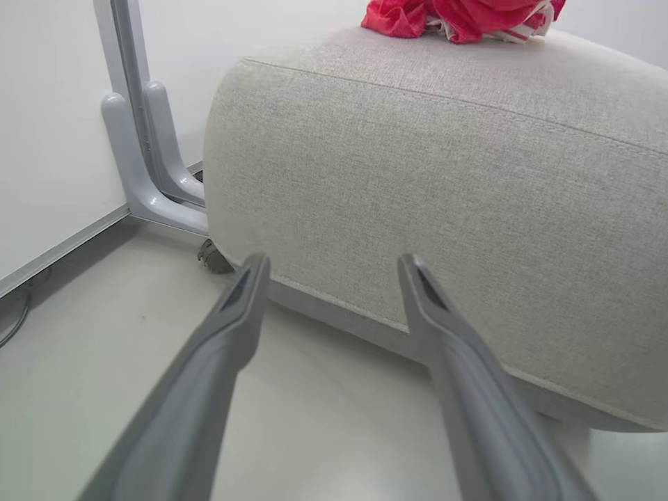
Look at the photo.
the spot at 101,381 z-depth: 0.392 meters.
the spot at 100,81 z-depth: 0.426 meters.
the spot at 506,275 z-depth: 0.261 meters.
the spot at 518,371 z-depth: 0.306 meters.
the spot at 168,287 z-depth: 0.512 meters.
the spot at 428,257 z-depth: 0.281 meters.
